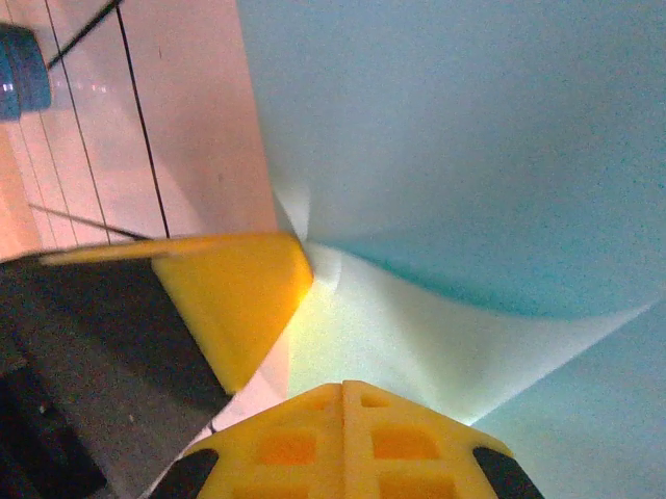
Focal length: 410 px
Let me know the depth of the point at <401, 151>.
0.08 m

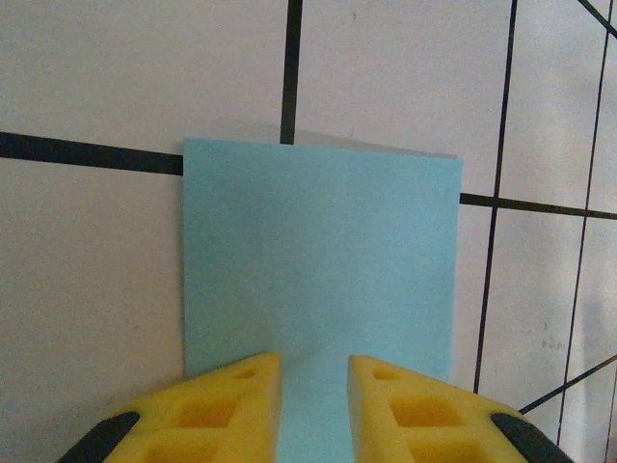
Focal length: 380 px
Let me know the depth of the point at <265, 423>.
0.07 m

